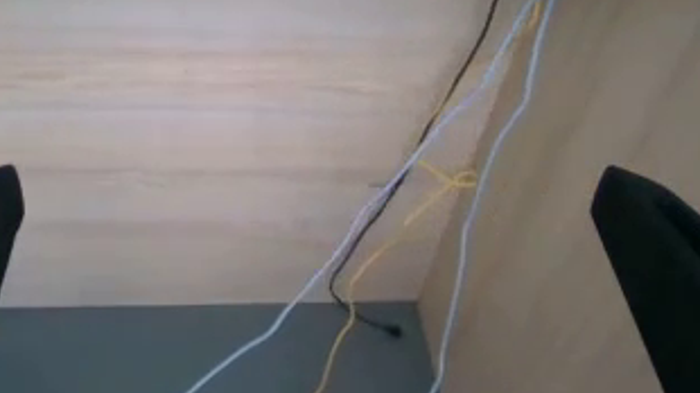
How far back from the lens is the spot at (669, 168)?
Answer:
28.6 in
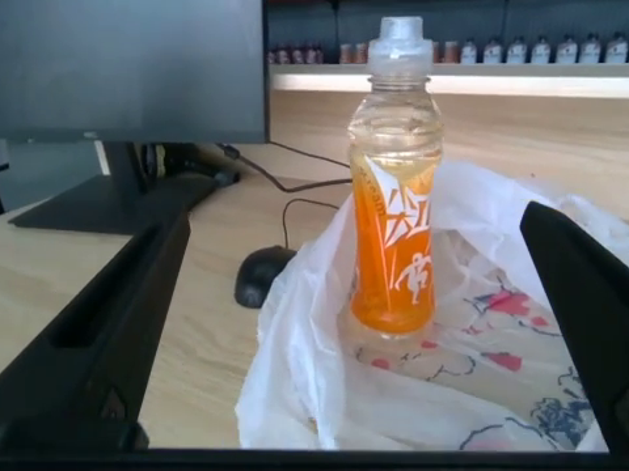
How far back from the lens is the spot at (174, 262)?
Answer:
4.5 in
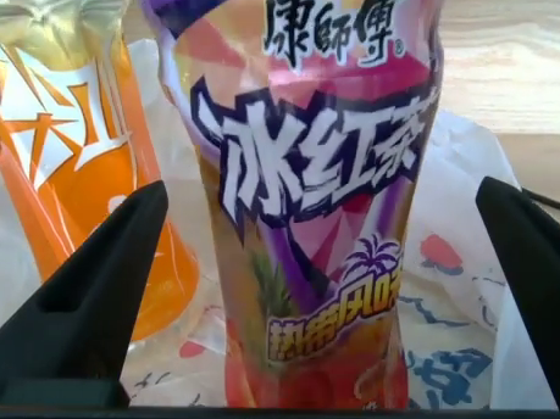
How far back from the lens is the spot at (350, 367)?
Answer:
4.2 in
